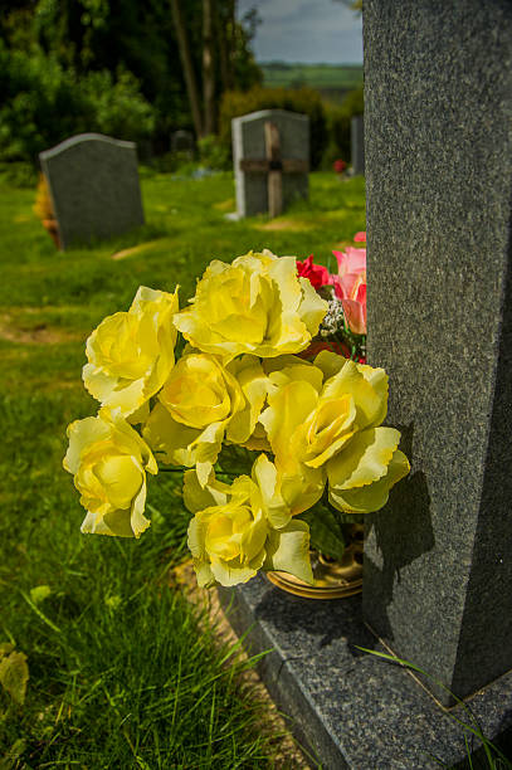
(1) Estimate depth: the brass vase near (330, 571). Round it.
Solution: 90 centimetres
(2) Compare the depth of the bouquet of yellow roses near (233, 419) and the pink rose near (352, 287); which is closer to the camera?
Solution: the bouquet of yellow roses
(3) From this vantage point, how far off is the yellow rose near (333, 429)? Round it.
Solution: 63 centimetres
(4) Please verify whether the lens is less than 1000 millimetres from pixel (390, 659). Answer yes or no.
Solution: yes
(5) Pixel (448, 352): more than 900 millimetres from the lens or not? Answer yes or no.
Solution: no
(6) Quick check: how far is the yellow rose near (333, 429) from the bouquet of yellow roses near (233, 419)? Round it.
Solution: 9 centimetres
